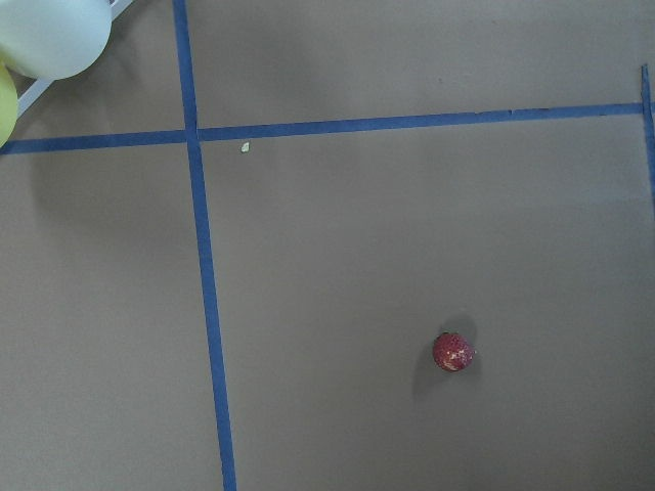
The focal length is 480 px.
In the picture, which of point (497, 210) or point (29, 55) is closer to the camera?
point (29, 55)

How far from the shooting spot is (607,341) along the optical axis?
0.422 m

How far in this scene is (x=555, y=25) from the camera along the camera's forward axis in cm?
41.6

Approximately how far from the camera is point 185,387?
1.191ft

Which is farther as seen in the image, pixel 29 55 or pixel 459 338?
pixel 459 338

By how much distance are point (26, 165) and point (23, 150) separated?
11 millimetres

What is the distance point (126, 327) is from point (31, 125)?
0.164 m

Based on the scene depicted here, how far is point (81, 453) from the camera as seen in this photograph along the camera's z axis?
350 mm

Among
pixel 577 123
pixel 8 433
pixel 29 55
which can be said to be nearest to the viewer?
pixel 29 55

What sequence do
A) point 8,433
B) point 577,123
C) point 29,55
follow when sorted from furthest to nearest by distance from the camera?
point 577,123
point 8,433
point 29,55

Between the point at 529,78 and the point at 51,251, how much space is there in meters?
0.410

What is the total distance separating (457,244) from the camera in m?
0.400

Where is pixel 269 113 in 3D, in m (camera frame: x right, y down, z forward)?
(-0.046, -0.107, 0.375)

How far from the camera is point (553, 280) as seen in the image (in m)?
0.414

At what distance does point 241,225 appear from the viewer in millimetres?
371

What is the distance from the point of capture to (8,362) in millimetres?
343

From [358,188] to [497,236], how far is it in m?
0.127

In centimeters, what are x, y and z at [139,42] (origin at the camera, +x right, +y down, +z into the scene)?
(-14.2, -15.6, 35.9)

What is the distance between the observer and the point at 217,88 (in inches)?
14.51

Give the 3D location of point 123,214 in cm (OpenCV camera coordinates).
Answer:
(-15.3, -2.6, 35.6)

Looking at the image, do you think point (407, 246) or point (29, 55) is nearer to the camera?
point (29, 55)

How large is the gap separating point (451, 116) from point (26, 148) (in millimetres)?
331

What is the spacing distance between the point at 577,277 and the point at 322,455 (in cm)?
26.6
